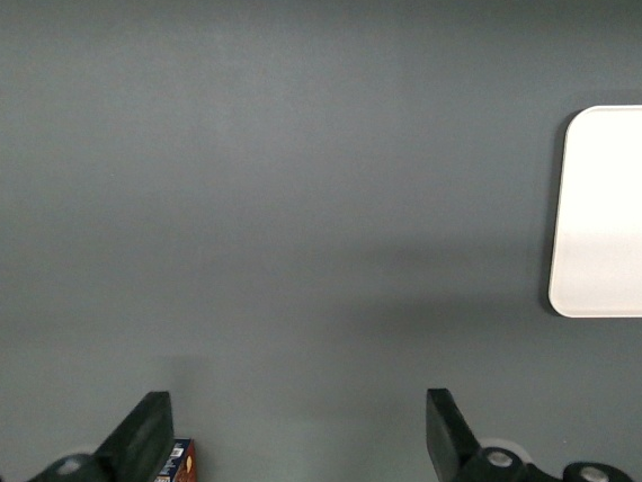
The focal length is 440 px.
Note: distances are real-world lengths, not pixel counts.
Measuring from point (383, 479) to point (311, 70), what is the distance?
21.41 inches

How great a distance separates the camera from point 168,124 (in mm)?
498

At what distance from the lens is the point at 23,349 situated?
1.872 ft

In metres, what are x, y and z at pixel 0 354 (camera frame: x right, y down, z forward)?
(-0.420, 0.149, 0.572)

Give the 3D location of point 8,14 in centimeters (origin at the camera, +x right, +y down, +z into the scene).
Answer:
(-33.4, -24.3, 47.7)

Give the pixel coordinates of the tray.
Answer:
[623,216]

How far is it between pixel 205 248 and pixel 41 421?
0.344 metres

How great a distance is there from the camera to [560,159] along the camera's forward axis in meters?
0.498

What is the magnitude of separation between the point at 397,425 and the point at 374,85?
17.13 inches

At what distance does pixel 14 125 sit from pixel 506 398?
0.691m

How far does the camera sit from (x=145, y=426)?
0.129 m

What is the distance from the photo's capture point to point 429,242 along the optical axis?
527 mm

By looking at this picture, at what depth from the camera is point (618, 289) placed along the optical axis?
1.781 ft

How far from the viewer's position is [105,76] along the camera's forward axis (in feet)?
1.597

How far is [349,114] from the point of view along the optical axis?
491 millimetres
